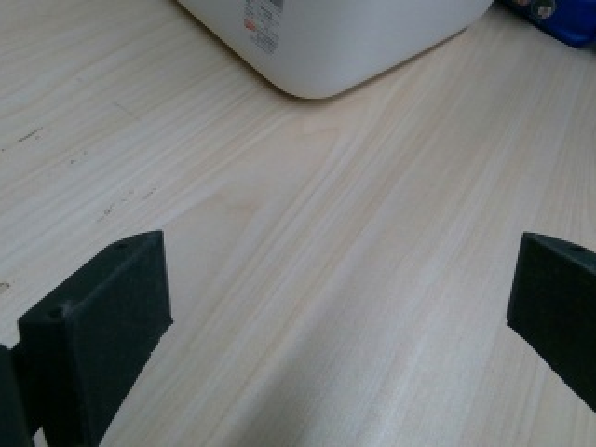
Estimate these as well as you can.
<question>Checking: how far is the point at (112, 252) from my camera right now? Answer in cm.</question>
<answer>8.2 centimetres.</answer>
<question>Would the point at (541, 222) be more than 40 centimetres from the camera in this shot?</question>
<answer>No.</answer>
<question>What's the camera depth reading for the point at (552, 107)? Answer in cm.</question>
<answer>32.0 centimetres.</answer>
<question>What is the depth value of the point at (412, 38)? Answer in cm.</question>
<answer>27.4 centimetres.</answer>
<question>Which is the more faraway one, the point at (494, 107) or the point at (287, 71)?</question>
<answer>The point at (494, 107).</answer>
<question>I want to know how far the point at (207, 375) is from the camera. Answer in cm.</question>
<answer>15.7 centimetres.</answer>
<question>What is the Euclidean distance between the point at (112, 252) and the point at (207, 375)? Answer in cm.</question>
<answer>9.3 centimetres.</answer>
